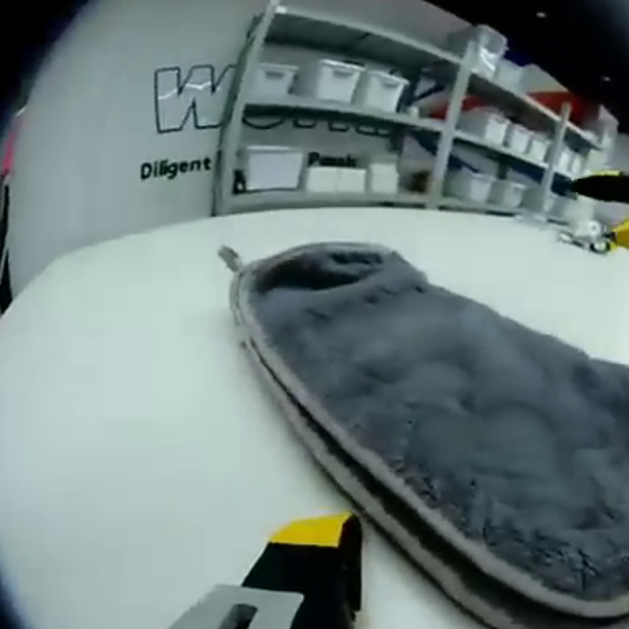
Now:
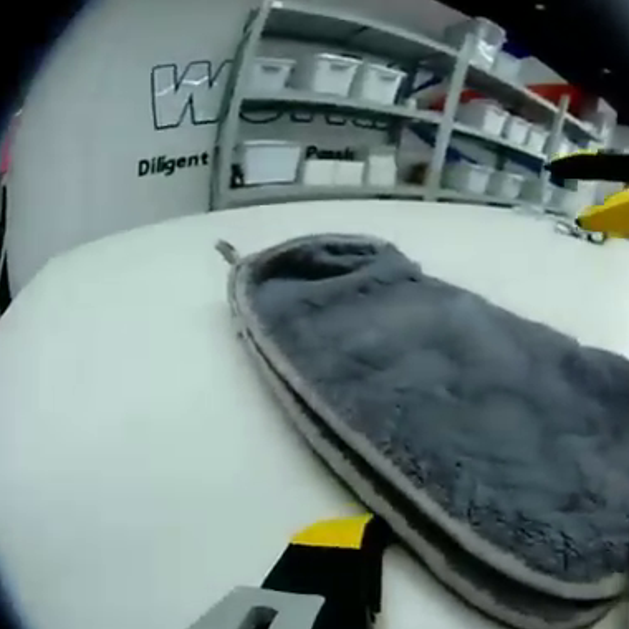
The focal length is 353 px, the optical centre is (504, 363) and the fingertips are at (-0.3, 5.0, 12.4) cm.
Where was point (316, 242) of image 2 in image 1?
[322, 250]
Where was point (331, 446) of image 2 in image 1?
[338, 461]
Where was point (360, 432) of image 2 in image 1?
[369, 449]
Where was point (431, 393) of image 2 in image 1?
[442, 406]
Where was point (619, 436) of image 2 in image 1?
out of view
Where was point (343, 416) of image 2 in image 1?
[352, 432]
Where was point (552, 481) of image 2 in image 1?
[567, 495]
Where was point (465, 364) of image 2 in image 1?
[476, 377]
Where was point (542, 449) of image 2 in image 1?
[557, 464]
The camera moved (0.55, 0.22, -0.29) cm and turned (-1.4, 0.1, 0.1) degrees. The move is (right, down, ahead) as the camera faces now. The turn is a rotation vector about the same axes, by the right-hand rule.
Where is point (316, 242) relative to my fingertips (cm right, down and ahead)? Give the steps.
In image 1: (322, 250)
Lens distortion: too large to triangulate
Depth ≈ 25.0 cm
Right of the camera ≈ -15.5 cm
Down from the camera ≈ -10.0 cm
Offset = (right, down, depth) - fingertips = (-15.5, -10.0, 25.0) - (-0.3, 5.0, 12.4) = (-15.2, -15.0, 12.6) cm
Would the fingertips close on that exact spot? no
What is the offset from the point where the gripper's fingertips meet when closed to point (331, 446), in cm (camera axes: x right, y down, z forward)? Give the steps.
In image 1: (338, 461)
Lens distortion: too large to triangulate
Depth ≈ 13.3 cm
Right of the camera ≈ -7.3 cm
Down from the camera ≈ 3.5 cm
Offset = (right, down, depth) - fingertips = (-7.3, 3.5, 13.3) - (-0.3, 5.0, 12.4) = (-7.0, -1.5, 0.9) cm
Would the fingertips close on that exact spot? no
